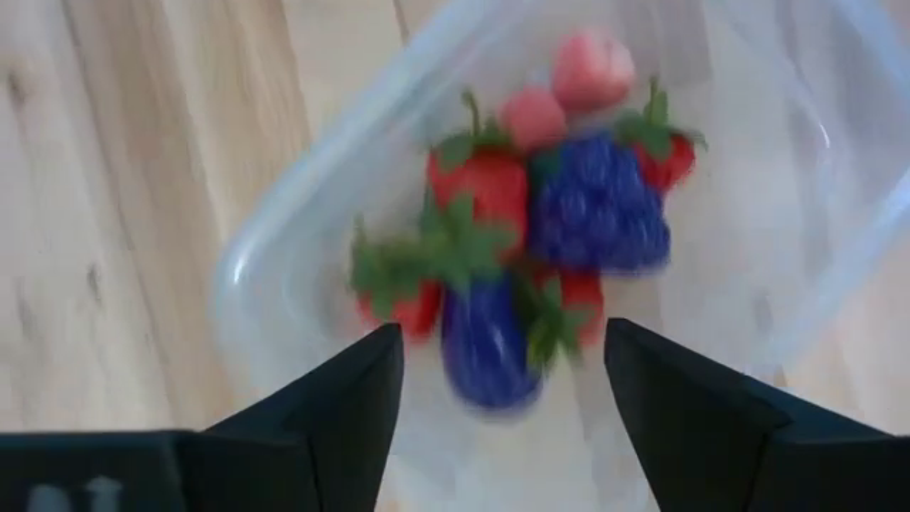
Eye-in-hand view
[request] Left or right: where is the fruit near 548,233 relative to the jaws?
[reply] right
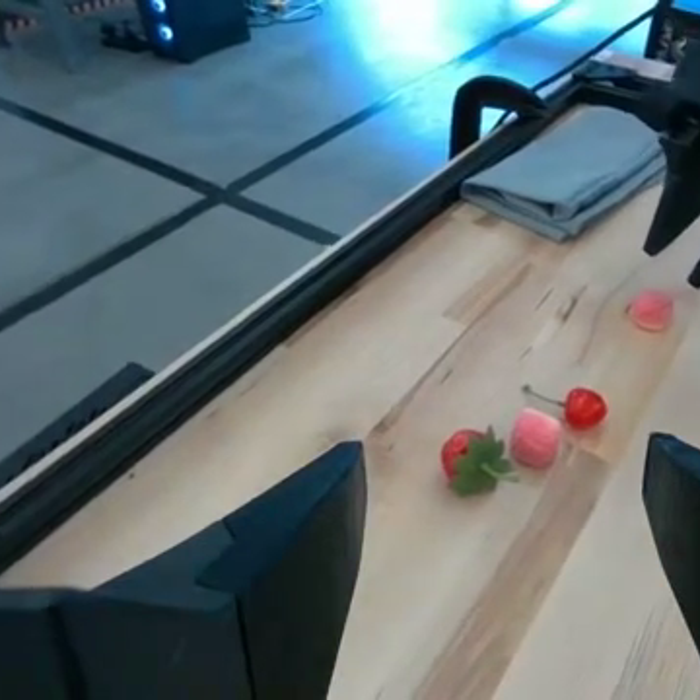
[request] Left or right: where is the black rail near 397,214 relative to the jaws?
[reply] left
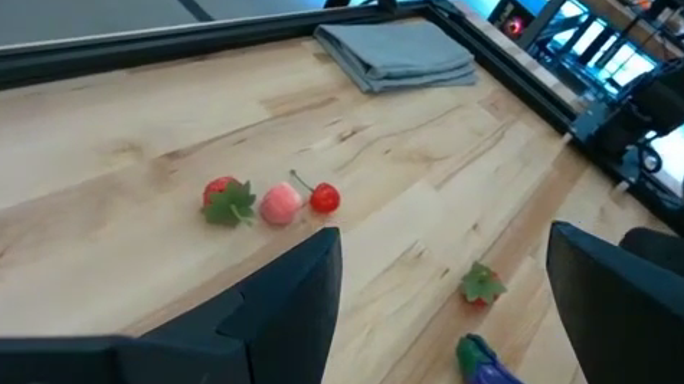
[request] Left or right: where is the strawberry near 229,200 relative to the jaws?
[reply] left
